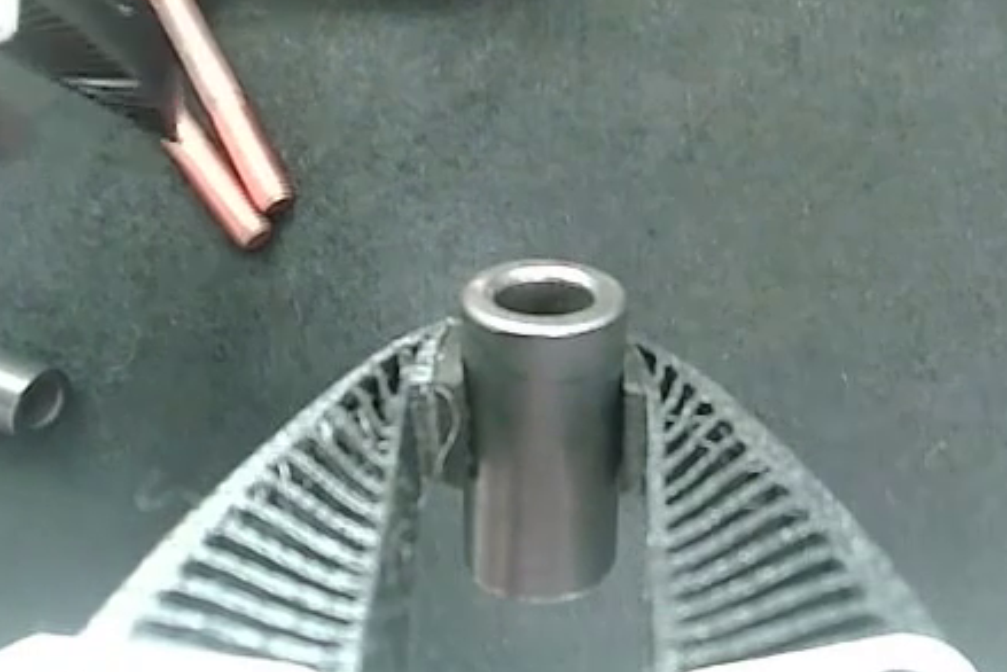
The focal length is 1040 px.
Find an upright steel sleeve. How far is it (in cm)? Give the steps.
Location: (540, 432)
Endpoints: (471, 432), (622, 426)
Size in the image = √((622 − 471)² + (432 − 426)²) = 151 px
Actual size ≈ 1.8 cm
Depth = focal length × actual size ÷ size in the image = 1040 × 1.8 ÷ 151 = 12.4 cm
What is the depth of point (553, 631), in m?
0.222
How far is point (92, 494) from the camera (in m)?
0.252
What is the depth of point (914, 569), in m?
0.212
